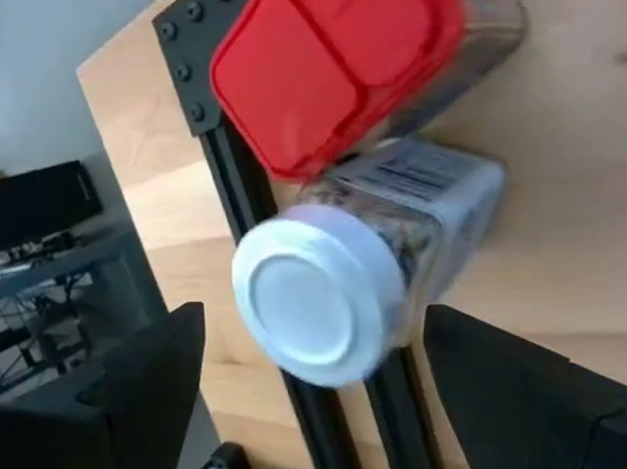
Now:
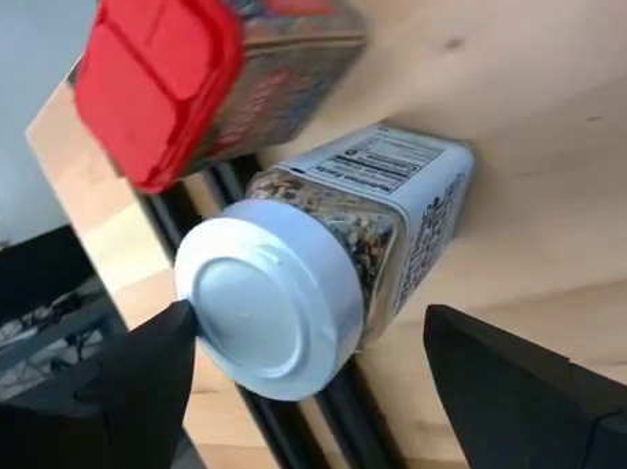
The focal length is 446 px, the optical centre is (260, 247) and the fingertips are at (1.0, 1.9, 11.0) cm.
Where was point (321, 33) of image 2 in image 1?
[501, 23]
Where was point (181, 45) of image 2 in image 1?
[384, 23]
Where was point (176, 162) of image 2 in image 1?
[334, 150]
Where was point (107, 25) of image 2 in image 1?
out of view
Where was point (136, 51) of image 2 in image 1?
[317, 24]
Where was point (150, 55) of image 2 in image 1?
[335, 30]
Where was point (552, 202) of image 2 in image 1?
out of view
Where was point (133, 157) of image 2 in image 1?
[279, 141]
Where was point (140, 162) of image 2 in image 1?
[287, 148]
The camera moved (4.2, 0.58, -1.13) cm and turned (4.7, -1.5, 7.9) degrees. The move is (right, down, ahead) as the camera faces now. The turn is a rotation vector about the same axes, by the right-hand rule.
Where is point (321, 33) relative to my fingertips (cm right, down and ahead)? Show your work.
Match in image 1: (501, 23)
Lens distortion: small
Corrected for the turn = (501, 23) rotated by (-4.7, 1.5, -7.9) degrees = (476, 34)
Parallax in x = 476 - 321 = 155 px
Pixels from centre = 476 - 260 = 216 px
Depth = (focal length * move right - pixels from centre * move ahead) / parallax = (446 * 4.2 - 216 * (-1.13)) / 155 = (1873.2 - (-244.08)) / 155 = 2117.28 / 155 = 13.7 cm
Right of the camera = (x - centre x) * depth / focal length = (321 - 260) * 13.7 / 446 = 1.9 cm
Down from the camera = (y - centre y) * depth / focal length = (33 - 247) * 13.7 / 446 = -6.6 cm
Offset = (right, down, depth) - fingertips = (1.9, -6.6, 13.7) - (1.0, 1.9, 11.0) = (0.9, -8.5, 2.7) cm
Would the fingertips close on that exact spot? no
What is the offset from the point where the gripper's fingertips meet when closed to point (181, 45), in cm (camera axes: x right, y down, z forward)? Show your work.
Match in image 1: (384, 23)
Lens distortion: small
Corrected for the turn = (384, 23) rotated by (-4.7, 1.5, -7.9) degrees = (363, 51)
Parallax in x = 363 - 181 = 182 px
Pixels from centre = 363 - 260 = 103 px
Depth = (focal length * move right - pixels from centre * move ahead) / parallax = (446 * 4.2 - 103 * (-1.13)) / 182 = (1873.2 - (-116.39)) / 182 = 1989.59 / 182 = 10.9 cm
Right of the camera = (x - centre x) * depth / focal length = (181 - 260) * 10.9 / 446 = -1.9 cm
Down from the camera = (y - centre y) * depth / focal length = (45 - 247) * 10.9 / 446 = -4.9 cm
Offset = (right, down, depth) - fingertips = (-1.9, -4.9, 10.9) - (1.0, 1.9, 11.0) = (-2.9, -6.8, -0.1) cm
Would the fingertips close on that exact spot? no
